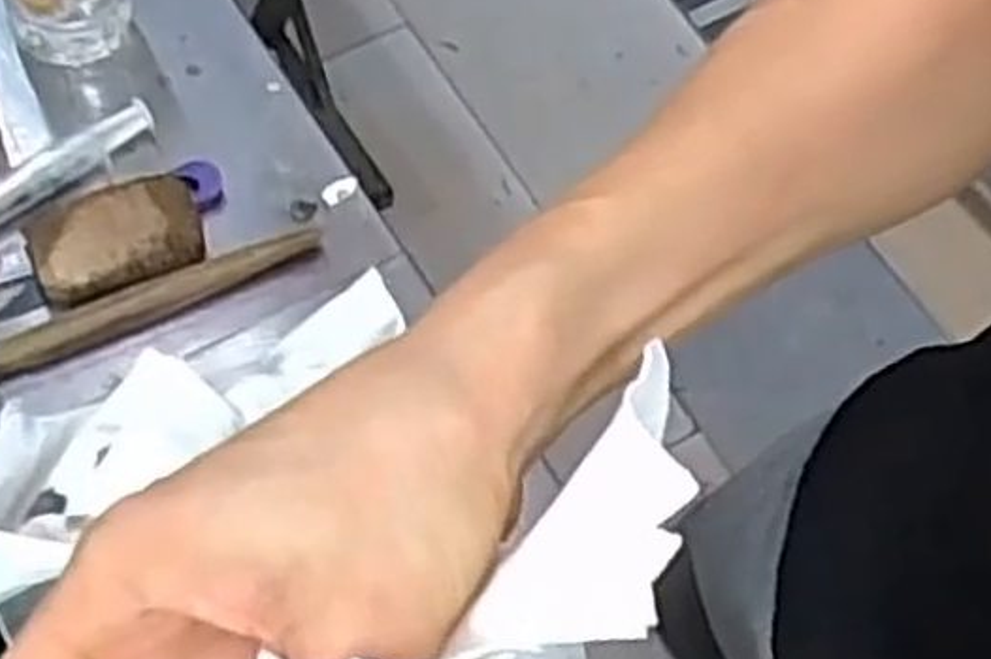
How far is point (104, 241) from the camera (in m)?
0.577
